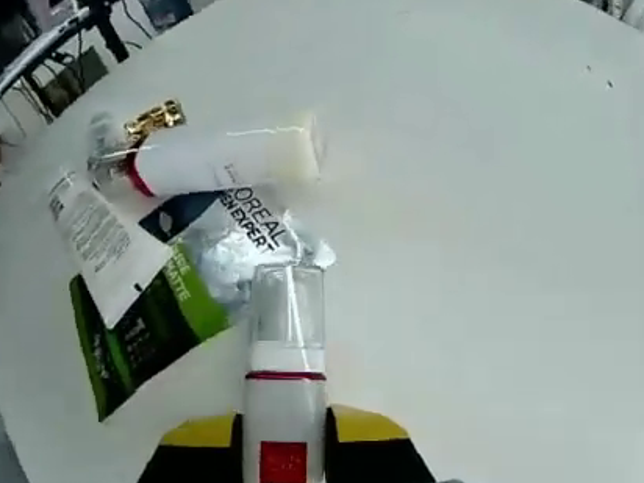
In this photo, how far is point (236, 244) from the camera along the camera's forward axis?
0.179m

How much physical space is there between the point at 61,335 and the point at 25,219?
0.200m

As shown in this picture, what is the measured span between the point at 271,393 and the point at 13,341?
0.253 m

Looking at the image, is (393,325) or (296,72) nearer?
(393,325)

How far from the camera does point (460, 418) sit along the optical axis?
0.383ft

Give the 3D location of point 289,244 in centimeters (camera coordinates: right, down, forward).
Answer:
(-1.7, 0.2, 17.4)

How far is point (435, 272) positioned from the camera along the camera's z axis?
0.511ft

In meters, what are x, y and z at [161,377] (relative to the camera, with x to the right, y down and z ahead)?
(-0.082, 0.070, 0.147)

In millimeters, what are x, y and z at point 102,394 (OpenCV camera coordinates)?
(-123, 86, 142)

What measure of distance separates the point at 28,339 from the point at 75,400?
8.7 centimetres

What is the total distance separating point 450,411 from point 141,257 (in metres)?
0.185

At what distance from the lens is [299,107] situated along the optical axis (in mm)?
250

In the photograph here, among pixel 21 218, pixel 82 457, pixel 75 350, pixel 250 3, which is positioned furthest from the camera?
pixel 250 3

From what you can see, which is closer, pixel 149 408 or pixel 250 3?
pixel 149 408

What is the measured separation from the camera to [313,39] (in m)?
0.327

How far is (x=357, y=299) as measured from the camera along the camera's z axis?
0.509ft

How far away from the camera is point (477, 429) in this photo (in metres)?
0.112

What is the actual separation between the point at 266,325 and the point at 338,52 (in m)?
0.293

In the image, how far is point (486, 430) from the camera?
0.364 feet

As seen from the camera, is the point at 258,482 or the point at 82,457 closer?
the point at 258,482

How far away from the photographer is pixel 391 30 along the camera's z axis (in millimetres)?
318

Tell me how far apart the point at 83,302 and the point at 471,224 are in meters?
0.248

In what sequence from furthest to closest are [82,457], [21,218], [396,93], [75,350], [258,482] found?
1. [21,218]
2. [396,93]
3. [75,350]
4. [82,457]
5. [258,482]
